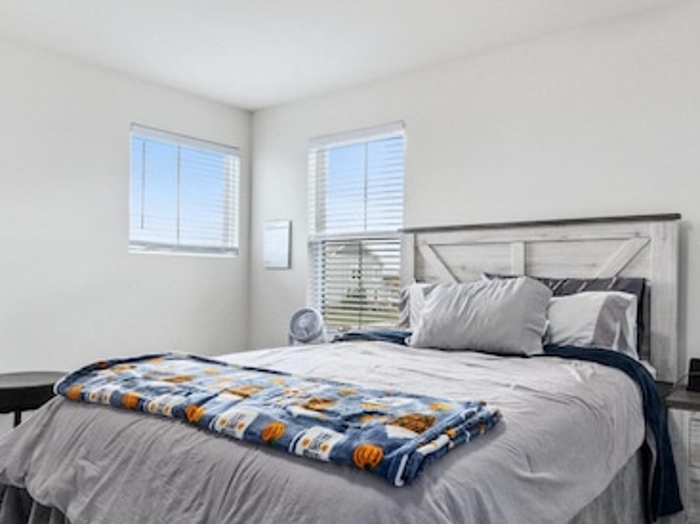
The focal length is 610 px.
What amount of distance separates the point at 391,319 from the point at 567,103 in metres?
1.74

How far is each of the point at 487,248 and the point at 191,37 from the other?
2.06m

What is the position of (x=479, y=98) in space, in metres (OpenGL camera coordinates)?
(0.80, 0.99, -3.66)

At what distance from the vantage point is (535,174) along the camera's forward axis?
3401 mm

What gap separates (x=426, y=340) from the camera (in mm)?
2907

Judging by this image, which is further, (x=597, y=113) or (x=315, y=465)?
(x=597, y=113)

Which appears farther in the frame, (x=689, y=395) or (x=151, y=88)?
(x=151, y=88)

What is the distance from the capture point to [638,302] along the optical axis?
2767mm

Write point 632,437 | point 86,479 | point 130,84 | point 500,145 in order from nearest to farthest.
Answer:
point 86,479 < point 632,437 < point 500,145 < point 130,84

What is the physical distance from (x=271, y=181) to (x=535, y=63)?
2.26 m

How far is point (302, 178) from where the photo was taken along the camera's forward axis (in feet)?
15.3

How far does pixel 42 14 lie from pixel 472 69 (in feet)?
7.69

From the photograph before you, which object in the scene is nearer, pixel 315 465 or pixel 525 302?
pixel 315 465

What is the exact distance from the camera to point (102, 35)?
3.60 metres

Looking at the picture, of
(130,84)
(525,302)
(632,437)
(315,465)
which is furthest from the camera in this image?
(130,84)

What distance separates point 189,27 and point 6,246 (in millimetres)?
1633

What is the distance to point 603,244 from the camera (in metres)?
3.00

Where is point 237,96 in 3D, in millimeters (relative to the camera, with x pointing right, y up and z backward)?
(-809, 1222, -4658)

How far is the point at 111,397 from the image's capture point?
1.86m

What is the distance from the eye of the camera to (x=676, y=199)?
286 cm

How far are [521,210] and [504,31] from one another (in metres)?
0.99

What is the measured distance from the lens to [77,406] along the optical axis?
1.98 m

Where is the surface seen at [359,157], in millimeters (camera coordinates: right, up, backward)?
(85, 739, -4349)
